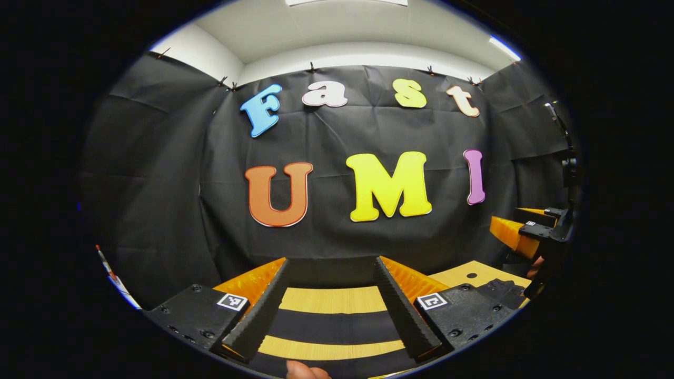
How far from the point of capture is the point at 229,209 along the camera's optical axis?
76.3cm

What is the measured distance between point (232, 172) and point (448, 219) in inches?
46.79

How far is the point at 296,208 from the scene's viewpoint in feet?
2.50

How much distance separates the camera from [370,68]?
0.84 m

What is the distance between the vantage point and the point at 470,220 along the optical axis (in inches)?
28.82

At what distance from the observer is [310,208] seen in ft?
2.50

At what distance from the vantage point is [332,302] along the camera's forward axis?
50.9cm

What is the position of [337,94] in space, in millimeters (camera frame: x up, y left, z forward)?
(660, -4, 846)

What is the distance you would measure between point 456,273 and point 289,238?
2.914ft

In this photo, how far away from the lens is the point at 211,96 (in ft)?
2.21

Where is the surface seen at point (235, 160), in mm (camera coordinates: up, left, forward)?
(199, 560, 802)

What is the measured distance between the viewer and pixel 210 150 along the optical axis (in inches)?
29.12

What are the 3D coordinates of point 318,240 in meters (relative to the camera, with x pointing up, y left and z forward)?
(-0.255, 0.082, 0.747)

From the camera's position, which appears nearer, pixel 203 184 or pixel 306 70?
pixel 203 184

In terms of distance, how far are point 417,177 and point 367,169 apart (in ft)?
0.83

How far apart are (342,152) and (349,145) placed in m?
0.06

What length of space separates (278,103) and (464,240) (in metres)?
1.44

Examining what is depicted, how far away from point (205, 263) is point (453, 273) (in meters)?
1.31

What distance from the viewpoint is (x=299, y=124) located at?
82.6 centimetres
